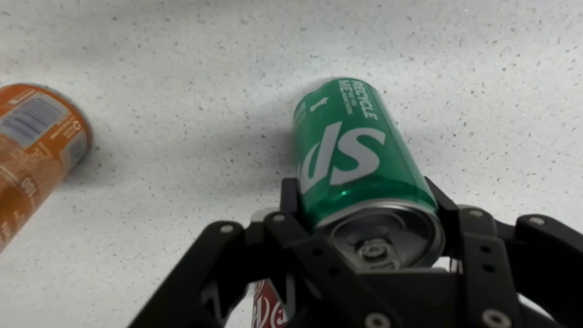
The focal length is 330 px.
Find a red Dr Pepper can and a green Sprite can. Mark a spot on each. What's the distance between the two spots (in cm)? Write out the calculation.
Red Dr Pepper can: at (264, 299), depth: about 23.3 cm
Green Sprite can: at (369, 206), depth: about 12.3 cm
Offset across the image: about 9.4 cm
Depth offset = 23.3 - 12.3 = 11.0 cm
Total distance = sqrt(offset across the image^2 + depth offset^2) = sqrt(9.4^2 + 11.0^2) = 14.5 cm
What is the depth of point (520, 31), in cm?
18.3
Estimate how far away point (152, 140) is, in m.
0.22
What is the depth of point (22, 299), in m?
0.33
